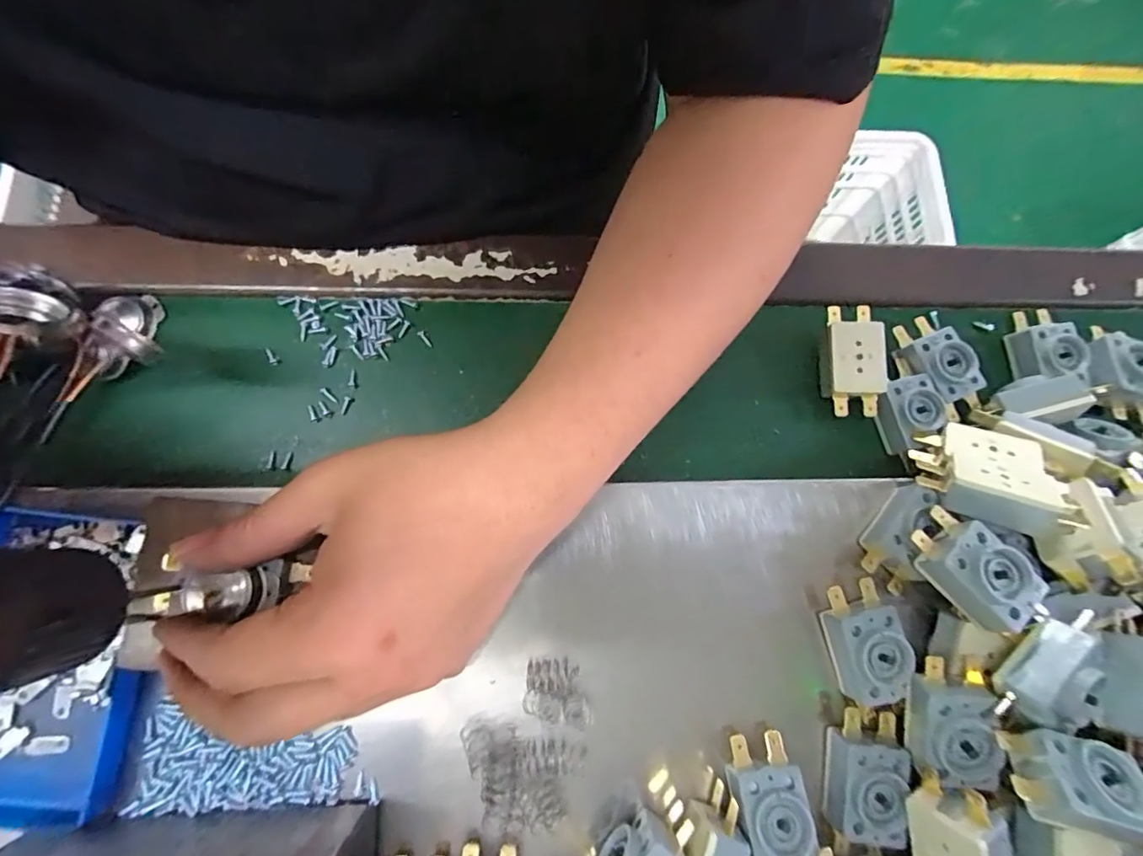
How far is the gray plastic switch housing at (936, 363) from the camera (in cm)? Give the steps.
Endpoints: (894, 327), (984, 388)
Physical span ≈ 5.7 cm
Span in the image = √((984 - 894)² + (388 - 327)²) = 109 px
Focal length ≈ 520 px
Depth = focal length · physical span / span in the image = 520 · 5.7 / 109 = 27.2 cm
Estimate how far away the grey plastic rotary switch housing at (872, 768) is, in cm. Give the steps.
Endpoints: (864, 709), (858, 845)
Physical span ≈ 5.7 cm
Span in the image = √((864 - 858)² + (845 - 709)²) = 136 px
Depth = focal length · physical span / span in the image = 520 · 5.7 / 136 = 21.8 cm
